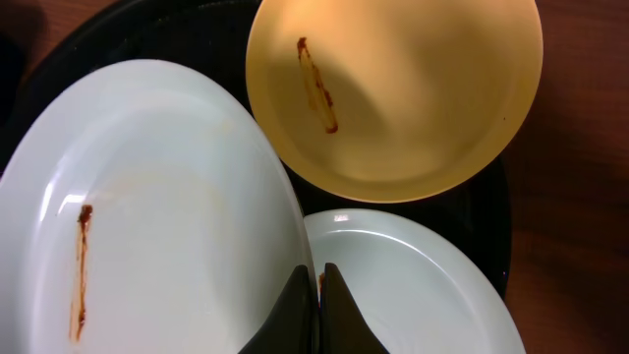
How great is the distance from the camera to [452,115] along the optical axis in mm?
218

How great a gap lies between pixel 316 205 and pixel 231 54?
134mm

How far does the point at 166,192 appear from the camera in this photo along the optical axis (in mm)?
147

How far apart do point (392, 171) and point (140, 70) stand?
0.533 ft

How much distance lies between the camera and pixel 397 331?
20.3cm

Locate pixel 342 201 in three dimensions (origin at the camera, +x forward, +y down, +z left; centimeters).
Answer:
(22.7, 1.8, -2.2)

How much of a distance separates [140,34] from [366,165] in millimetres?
207

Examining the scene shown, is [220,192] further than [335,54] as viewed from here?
No

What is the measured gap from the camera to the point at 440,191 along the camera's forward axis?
0.668 feet

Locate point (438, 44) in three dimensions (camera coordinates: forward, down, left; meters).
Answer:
(0.221, -0.091, -0.089)

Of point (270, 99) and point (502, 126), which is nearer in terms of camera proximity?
point (502, 126)

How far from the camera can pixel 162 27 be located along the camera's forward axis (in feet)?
0.831

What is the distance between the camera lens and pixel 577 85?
0.773 ft

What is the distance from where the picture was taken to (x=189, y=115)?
0.138 m

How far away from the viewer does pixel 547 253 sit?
21.8 cm

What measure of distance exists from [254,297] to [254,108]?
0.139m

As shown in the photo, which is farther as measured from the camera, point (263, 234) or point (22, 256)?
point (22, 256)
